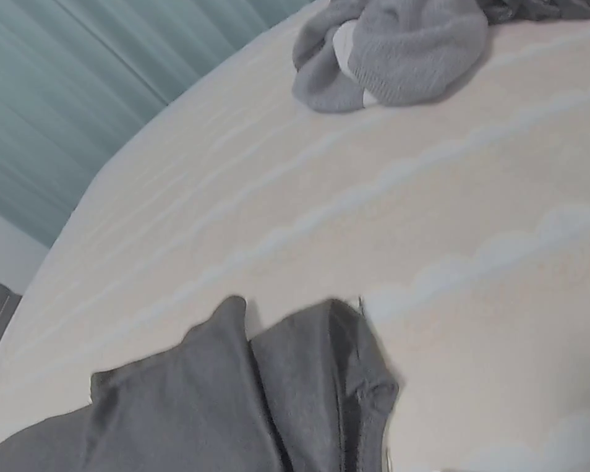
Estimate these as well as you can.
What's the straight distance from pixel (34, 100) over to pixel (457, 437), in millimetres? 2134
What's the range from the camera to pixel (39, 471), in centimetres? 19.0
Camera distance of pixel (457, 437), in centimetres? 8.6
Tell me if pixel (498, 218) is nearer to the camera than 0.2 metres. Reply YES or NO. YES
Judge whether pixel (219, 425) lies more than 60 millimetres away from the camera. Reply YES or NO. YES
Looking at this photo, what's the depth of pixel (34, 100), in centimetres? 142.0
